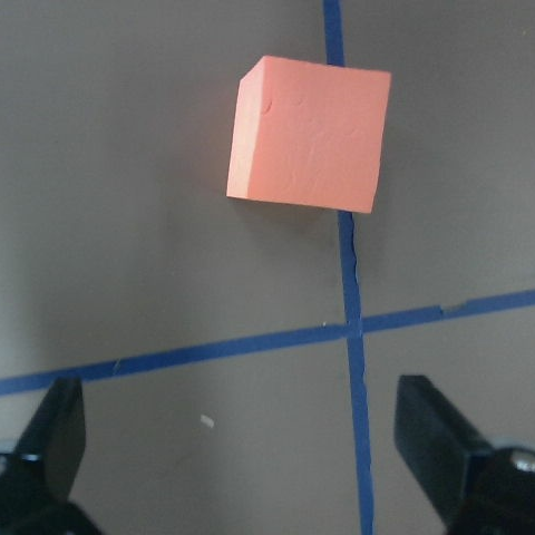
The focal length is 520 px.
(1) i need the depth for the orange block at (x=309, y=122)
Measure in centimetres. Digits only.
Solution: 23.2
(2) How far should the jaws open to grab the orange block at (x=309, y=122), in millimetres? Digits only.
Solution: 75
